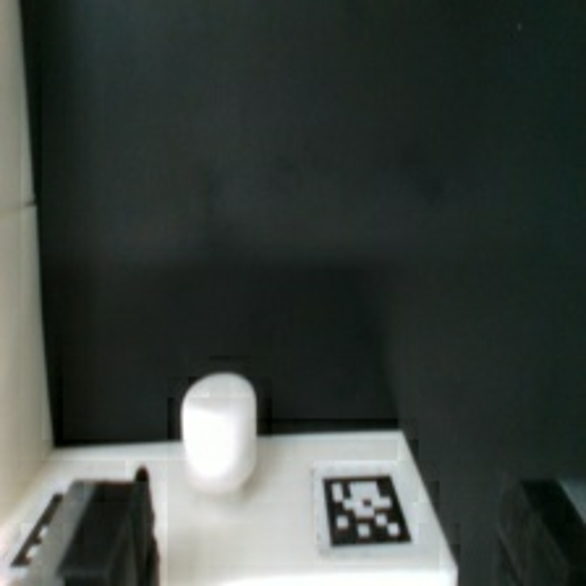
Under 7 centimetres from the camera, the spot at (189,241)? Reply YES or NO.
NO
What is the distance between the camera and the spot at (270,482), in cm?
It's 11.7 centimetres away.
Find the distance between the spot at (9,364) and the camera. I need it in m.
Roughly 0.111 metres from the viewpoint.
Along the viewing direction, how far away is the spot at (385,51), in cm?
The depth is 11.9 centimetres.
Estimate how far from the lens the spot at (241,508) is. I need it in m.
Around 0.109 metres.
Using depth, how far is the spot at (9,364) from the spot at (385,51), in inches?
roughly 4.5 inches
